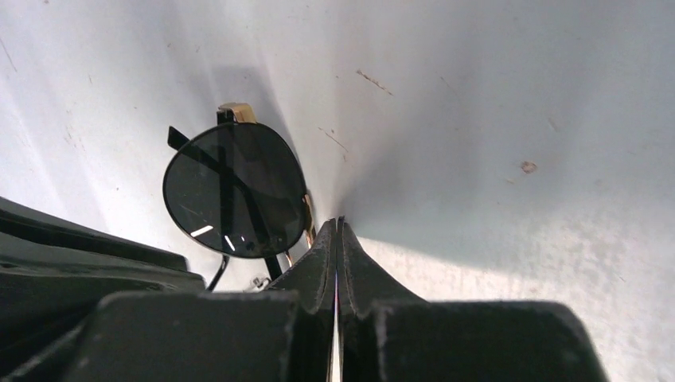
whats closer to the camera the surface at column 606, row 60 or the surface at column 107, row 169 That would be the surface at column 606, row 60.
How much depth separates the surface at column 117, row 52 from the surface at column 208, row 274? Approximately 4.5 centimeters.
Which has the larger distance to the camera, the surface at column 243, row 247 or the surface at column 579, row 259? The surface at column 243, row 247 is more distant.
Give me the range from the camera to the surface at column 108, row 239. The camera is 13.0 centimeters from the surface at column 108, row 239.
